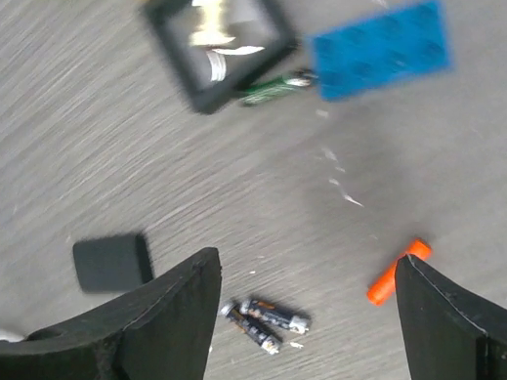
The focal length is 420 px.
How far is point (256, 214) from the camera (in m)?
0.25
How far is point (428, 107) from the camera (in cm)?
21.5
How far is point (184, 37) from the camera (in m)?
0.24
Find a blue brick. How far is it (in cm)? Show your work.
Position in the image: (384, 50)
Edges: (314, 67), (443, 31)
Apparent size = sqrt((443 - 314)^2 + (67 - 31)^2) = 134 px
True size ≈ 6.2 cm
Depth = focal length * true size / apparent size = 420 * 6.2 / 134 = 19.4 cm
